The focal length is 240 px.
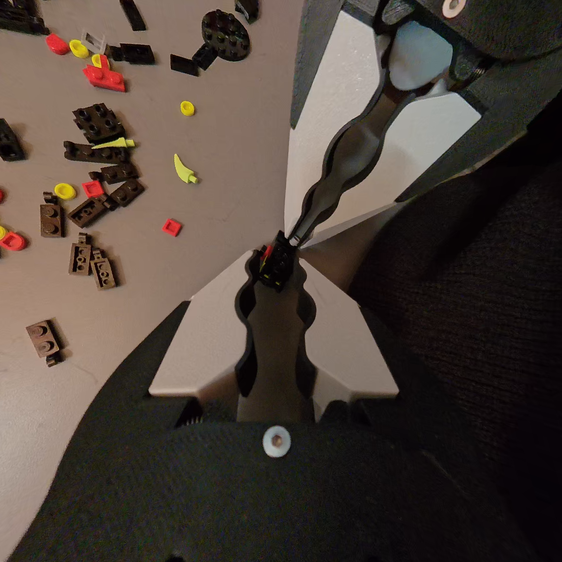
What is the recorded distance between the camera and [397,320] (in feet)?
0.456

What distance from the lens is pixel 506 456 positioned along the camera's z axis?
0.103 m

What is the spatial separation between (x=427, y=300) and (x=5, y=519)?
9.05 inches

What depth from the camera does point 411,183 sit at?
0.350 ft

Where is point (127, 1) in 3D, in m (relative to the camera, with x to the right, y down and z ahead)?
(-0.091, -0.165, 0.140)

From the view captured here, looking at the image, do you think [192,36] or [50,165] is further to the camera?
[192,36]

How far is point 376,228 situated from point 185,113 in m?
0.159

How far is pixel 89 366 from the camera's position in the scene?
0.395 ft

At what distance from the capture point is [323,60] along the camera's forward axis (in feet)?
0.303

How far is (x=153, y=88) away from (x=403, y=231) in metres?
0.187

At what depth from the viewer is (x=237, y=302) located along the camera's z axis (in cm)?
9.5

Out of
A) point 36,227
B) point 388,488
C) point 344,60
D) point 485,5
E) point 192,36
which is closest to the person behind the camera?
point 388,488

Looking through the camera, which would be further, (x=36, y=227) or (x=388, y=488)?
(x=36, y=227)

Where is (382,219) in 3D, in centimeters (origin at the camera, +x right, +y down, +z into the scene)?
(8.5, -5.1, 19.7)

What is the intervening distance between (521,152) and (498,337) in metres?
0.184

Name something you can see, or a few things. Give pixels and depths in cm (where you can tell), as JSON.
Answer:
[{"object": "black round plate", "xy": [226, 36], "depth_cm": 16.1}, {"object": "small red square tile", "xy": [171, 227], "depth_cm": 13.9}, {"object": "small black lego assembly", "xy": [275, 266], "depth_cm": 14.6}, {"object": "table", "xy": [231, 170], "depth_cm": 15.6}, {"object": "red plate", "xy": [104, 77], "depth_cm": 13.0}, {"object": "yellow ring", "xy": [187, 108]}]

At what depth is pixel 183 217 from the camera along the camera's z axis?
0.469ft

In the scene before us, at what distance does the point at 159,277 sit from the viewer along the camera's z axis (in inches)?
5.33
